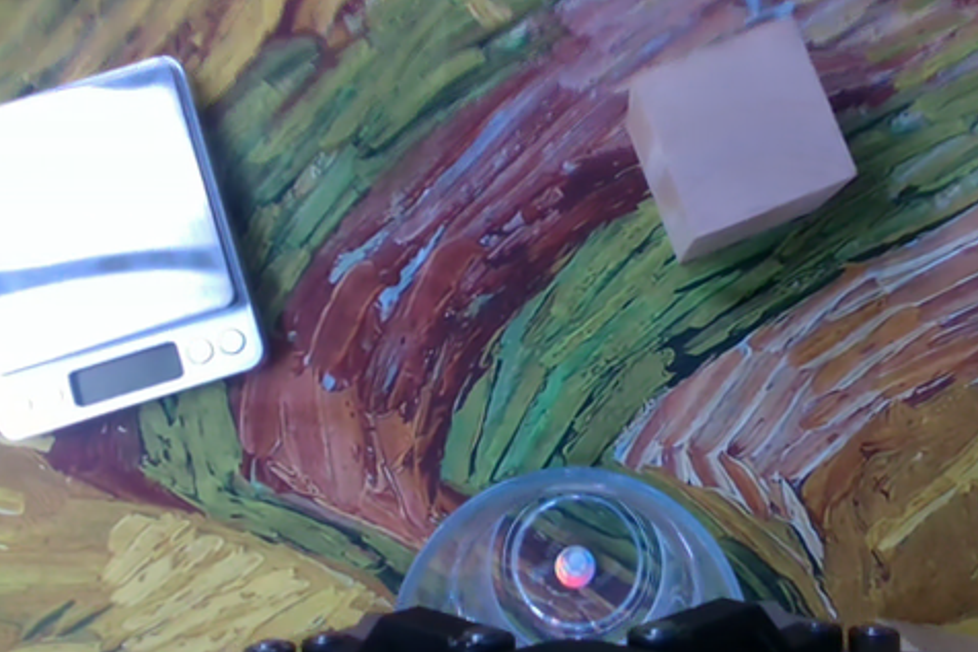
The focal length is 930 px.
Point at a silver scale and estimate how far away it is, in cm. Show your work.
Pixel: (91, 235)
Endpoints: (44, 94), (137, 403)
Size in pixels = sqrt((137 - 44)^2 + (403 - 94)^2) = 323 px
Actual size: about 12.4 cm
Depth = focal length * actual size / size in pixels = 930 * 12.4 / 323 = 35.7 cm
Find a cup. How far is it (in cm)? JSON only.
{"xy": [566, 562], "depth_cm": 35.4}
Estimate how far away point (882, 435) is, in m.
0.359
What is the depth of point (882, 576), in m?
0.356
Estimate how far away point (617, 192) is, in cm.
36.5
